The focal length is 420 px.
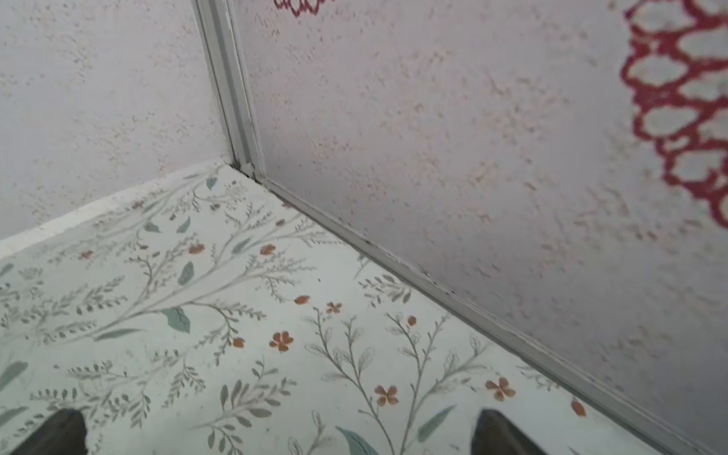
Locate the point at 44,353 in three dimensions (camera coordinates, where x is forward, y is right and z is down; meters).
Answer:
(0.292, -0.250, 0.094)

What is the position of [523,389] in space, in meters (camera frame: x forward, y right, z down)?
(0.259, 0.083, 0.082)

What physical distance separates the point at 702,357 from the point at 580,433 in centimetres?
7.6

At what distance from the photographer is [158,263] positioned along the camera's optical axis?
14.69 inches

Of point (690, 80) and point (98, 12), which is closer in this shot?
point (690, 80)

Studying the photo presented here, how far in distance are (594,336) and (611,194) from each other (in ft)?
0.314

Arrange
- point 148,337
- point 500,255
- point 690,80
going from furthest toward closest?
1. point 500,255
2. point 148,337
3. point 690,80

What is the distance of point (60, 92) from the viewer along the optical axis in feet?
1.388

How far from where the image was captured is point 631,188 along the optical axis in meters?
0.247

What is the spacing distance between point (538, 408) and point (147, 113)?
0.501 meters

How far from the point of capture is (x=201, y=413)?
25.2cm

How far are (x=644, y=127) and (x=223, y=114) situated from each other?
472 millimetres

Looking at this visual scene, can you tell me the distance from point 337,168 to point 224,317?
204mm

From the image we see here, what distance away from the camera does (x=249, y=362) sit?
0.280 m

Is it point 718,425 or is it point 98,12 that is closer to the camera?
point 718,425

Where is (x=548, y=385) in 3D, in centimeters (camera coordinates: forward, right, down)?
(26.0, 9.6, 7.9)

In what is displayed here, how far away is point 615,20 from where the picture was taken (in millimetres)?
217

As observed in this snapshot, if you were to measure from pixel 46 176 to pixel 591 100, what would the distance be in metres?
0.539

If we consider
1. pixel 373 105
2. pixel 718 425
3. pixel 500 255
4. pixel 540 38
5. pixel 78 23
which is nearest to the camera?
pixel 540 38

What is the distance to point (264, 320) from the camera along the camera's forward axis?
0.310 metres

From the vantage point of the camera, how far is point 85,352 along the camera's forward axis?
0.292 metres

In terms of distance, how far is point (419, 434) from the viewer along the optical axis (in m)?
0.240

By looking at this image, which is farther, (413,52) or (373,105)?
(373,105)
